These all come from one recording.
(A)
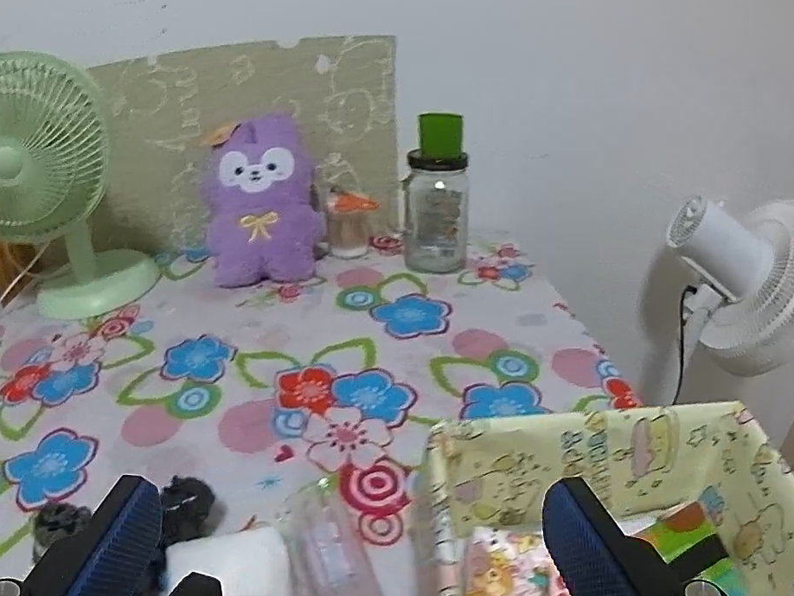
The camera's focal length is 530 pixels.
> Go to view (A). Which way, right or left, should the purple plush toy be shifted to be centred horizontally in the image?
Right
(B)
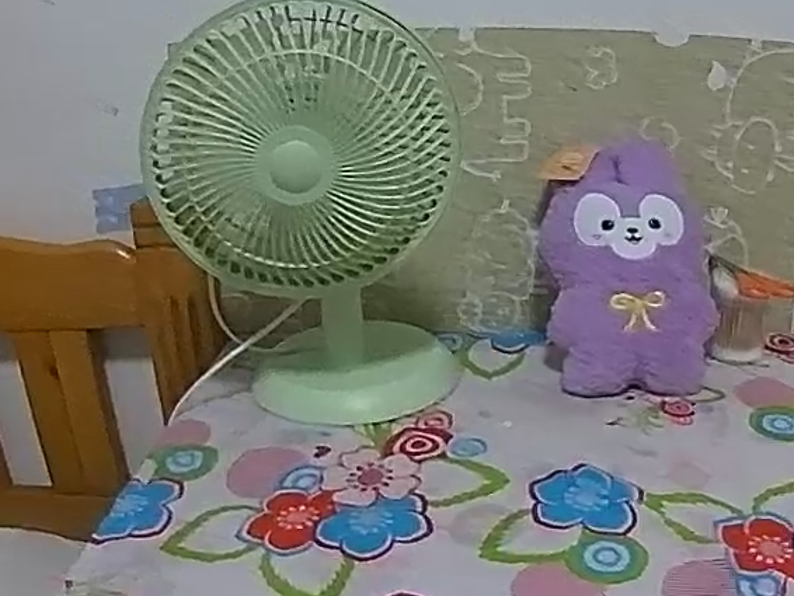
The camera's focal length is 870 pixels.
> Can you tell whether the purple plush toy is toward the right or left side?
Right
